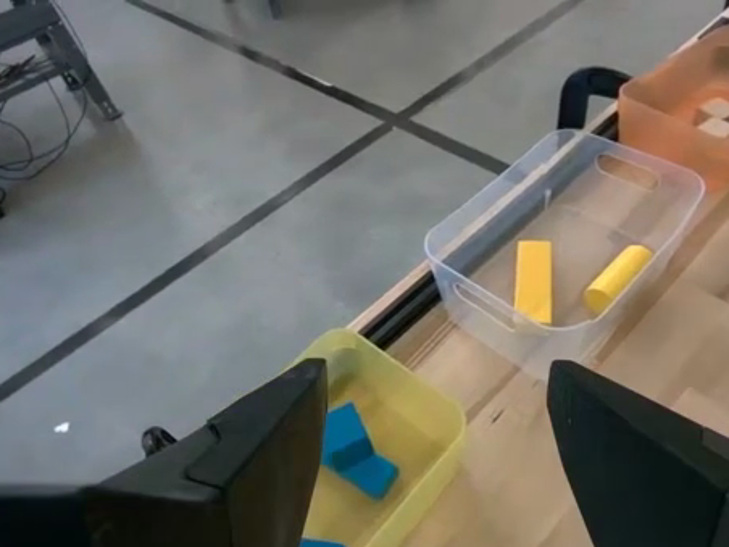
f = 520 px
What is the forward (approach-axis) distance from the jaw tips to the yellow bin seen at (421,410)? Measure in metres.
0.227 metres
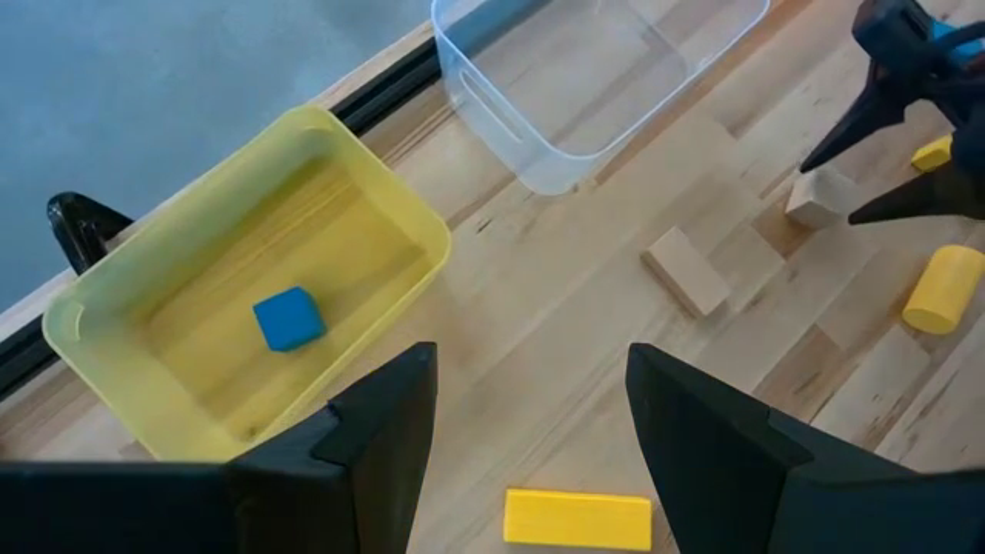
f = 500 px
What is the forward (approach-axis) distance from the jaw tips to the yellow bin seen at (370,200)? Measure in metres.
0.244 metres
